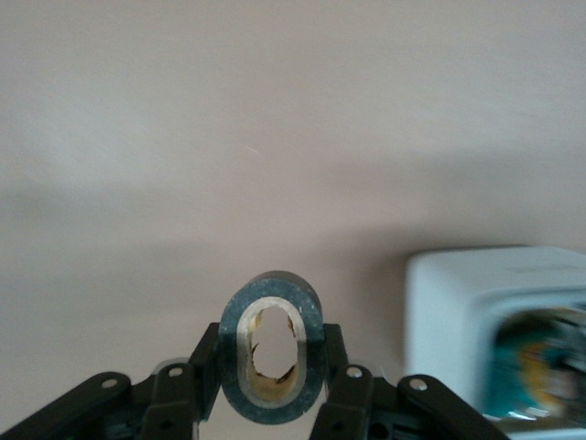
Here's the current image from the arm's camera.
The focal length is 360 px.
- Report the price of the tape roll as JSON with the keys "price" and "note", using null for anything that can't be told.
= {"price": null, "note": "The price can't be told from the photo."}
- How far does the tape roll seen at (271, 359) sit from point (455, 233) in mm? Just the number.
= 209
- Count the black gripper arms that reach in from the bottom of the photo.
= Two arms
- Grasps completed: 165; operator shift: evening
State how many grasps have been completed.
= 165 grasps have been completed.
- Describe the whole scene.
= A dark roll of tape with a pale, worn core is held between black gripper arms at the bottom of the view. To the right is a white, rounded, box-like object with an opening that shows blurry teal and yellow shapes. The rest of the view is a plain, pale surface with soft shadows.
